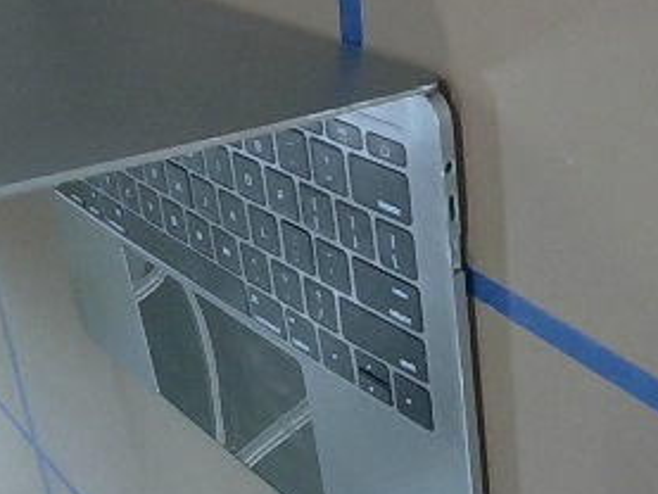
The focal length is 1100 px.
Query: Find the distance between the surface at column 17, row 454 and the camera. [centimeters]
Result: It's roughly 89.1 cm from the lens.
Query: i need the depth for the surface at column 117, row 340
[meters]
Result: About 0.569 m from the camera.
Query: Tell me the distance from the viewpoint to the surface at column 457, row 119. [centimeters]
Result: Looks like 29.6 cm.
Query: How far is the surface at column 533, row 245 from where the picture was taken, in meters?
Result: 0.291 m from the camera.
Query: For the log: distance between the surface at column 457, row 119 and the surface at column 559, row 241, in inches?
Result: They're about 1.7 in apart.
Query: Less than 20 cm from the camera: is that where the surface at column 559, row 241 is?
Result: no
